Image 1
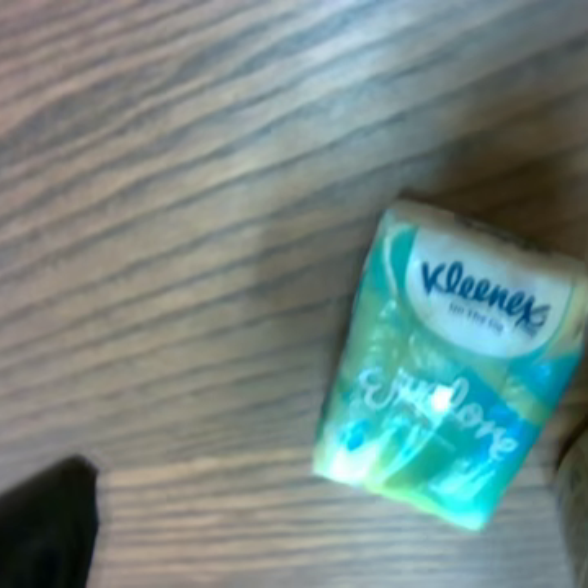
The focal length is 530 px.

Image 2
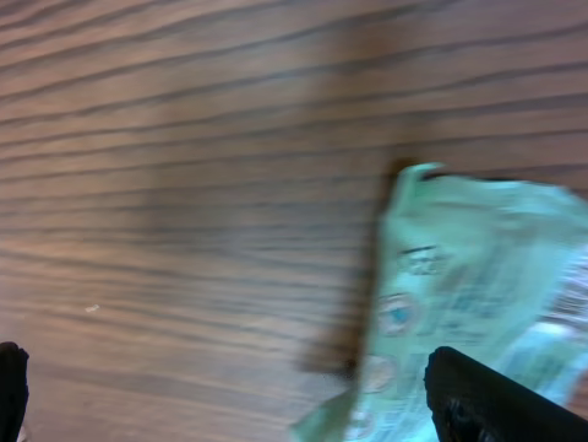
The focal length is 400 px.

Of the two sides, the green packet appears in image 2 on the right.
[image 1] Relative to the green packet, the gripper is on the left.
